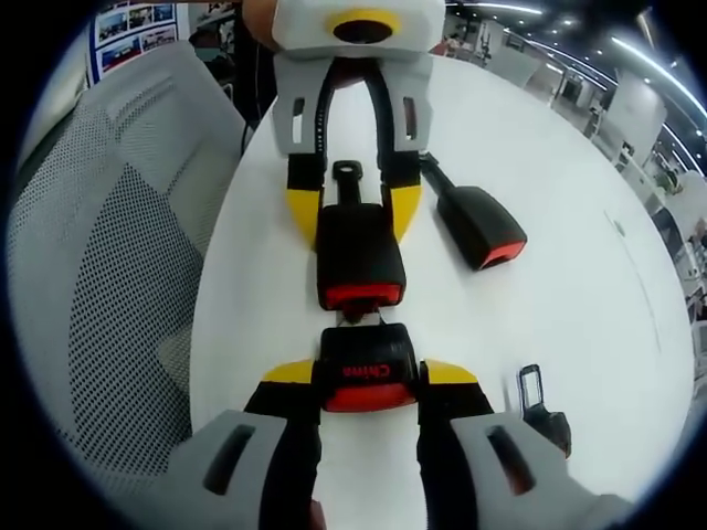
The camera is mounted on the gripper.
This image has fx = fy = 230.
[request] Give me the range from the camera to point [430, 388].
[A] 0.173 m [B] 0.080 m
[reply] [B]
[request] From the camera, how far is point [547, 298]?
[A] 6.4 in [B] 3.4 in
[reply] [A]
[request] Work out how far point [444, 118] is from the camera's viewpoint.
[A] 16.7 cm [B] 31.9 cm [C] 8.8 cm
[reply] [B]
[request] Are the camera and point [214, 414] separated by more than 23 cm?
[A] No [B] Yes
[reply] [A]
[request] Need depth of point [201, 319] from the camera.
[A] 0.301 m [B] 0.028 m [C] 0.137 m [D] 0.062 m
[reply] [C]
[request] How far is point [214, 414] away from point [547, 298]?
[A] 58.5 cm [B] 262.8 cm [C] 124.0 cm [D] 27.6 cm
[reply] [D]
